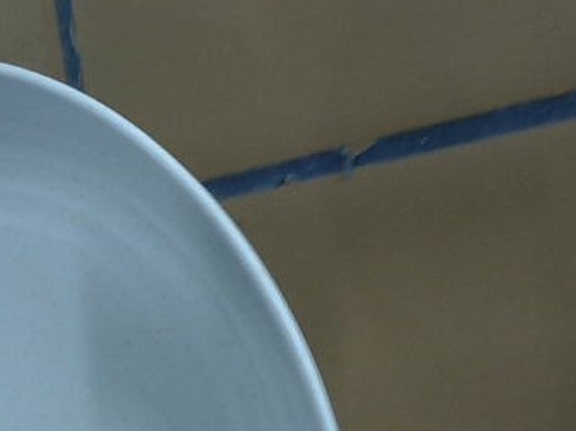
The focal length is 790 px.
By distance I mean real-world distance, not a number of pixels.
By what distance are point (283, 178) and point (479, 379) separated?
0.350 ft

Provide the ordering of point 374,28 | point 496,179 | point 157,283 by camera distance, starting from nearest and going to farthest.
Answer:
point 157,283, point 496,179, point 374,28

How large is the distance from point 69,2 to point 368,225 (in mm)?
185

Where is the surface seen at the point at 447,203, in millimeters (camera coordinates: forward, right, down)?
(290, 58, -4)

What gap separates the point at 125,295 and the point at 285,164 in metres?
0.145

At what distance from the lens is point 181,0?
342 millimetres

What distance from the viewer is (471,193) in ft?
0.937

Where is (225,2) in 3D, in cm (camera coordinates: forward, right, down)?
(33.2, -2.7, -9.1)

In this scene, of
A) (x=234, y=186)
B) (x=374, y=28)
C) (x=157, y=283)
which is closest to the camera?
(x=157, y=283)

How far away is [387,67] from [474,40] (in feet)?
0.112

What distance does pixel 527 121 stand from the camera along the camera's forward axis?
0.277 meters

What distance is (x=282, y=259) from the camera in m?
0.318

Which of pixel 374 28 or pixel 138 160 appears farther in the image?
pixel 374 28

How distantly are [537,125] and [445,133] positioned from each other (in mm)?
33

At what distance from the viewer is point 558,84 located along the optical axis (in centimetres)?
27.2

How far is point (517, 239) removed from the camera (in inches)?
10.97

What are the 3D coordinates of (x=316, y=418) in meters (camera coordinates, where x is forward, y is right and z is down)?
(0.160, 0.006, 0.040)

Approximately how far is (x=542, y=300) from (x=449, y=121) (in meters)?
0.072

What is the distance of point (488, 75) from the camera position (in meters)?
0.283

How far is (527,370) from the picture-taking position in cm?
27.7

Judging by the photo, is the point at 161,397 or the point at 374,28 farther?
the point at 374,28

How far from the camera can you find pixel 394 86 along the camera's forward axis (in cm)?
29.8

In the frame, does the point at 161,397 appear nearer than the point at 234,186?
Yes
